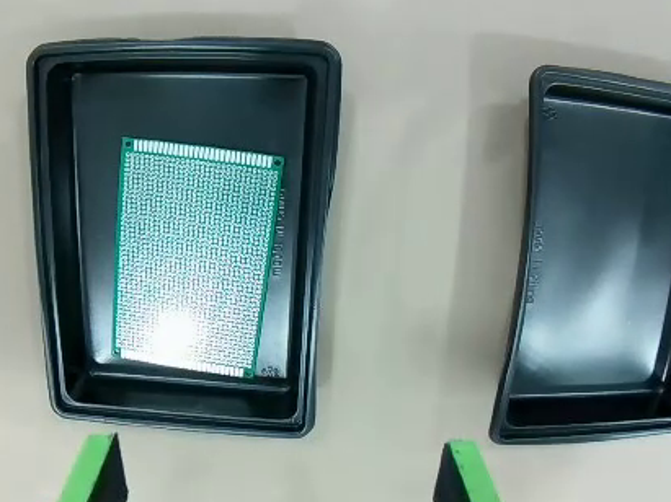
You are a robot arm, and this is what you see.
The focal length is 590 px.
Prompt: What depth would a depth sensor at the camera report for the spot at pixel (456, 396)?
[A] 12.5in
[B] 27.0in
[C] 58.2in
Response: A

Prompt: The spot at pixel (469, 18) or the spot at pixel (529, 491), which one's closer?
[A] the spot at pixel (469, 18)
[B] the spot at pixel (529, 491)
Response: A

Prompt: Can you estimate how far the spot at pixel (617, 295) is from the spot at pixel (529, 491)?
[A] 5.4in
[B] 12.7in
[C] 19.6in
[D] 8.3in
Response: A

Prompt: Between the spot at pixel (25, 48) and the spot at pixel (617, 295), which is nearer the lens?
[A] the spot at pixel (25, 48)
[B] the spot at pixel (617, 295)
Response: A

Prompt: Estimate how far from the lens the spot at pixel (670, 52) is.
[A] 21.6in
[B] 10.6in
Response: B

